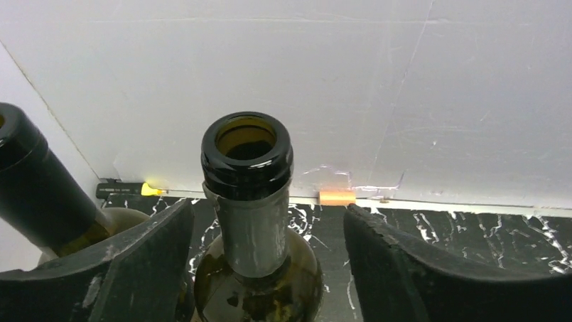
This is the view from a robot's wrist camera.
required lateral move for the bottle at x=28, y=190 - left
